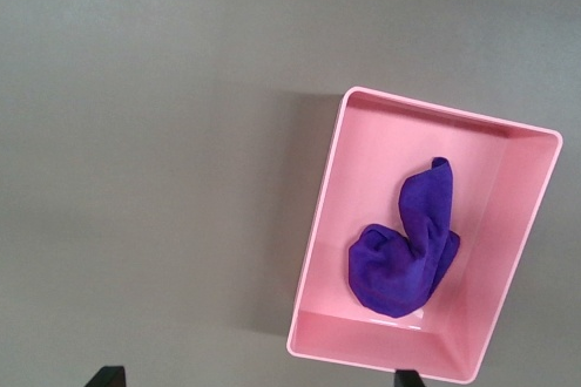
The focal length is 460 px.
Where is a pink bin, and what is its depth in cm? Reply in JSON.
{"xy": [387, 138], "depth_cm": 57.6}
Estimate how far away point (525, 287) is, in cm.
63.8
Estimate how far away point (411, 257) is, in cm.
56.8
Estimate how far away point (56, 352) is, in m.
0.656
